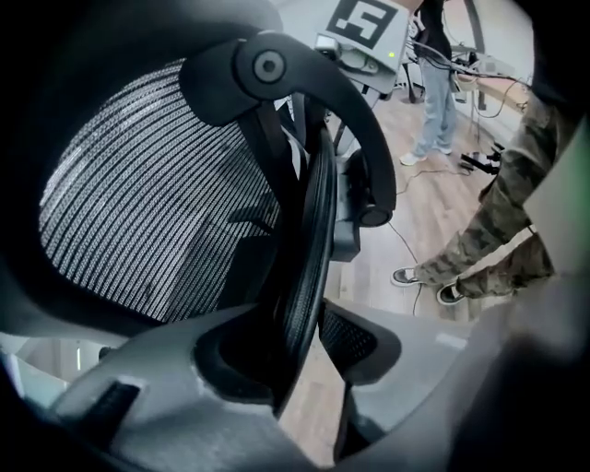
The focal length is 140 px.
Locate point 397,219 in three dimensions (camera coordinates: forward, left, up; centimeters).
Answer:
(86.5, -73.5, 10.1)

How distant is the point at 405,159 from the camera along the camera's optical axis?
38.39 inches

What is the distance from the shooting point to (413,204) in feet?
2.762

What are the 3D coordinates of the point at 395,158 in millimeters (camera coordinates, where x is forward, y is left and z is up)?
(1077, -963, 733)

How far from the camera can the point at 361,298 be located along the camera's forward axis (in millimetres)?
781

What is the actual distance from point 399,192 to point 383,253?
1.760 ft

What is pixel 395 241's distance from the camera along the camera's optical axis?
2.676 ft

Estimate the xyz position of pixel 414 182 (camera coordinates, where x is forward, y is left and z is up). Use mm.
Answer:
(894, -970, 416)

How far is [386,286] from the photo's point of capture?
737mm

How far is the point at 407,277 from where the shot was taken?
0.684 m

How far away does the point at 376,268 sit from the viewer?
812 millimetres

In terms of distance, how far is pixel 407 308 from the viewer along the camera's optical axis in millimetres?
612

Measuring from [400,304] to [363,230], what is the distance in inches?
21.68

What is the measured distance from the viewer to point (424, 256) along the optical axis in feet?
2.238

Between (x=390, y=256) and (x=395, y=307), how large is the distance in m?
0.318
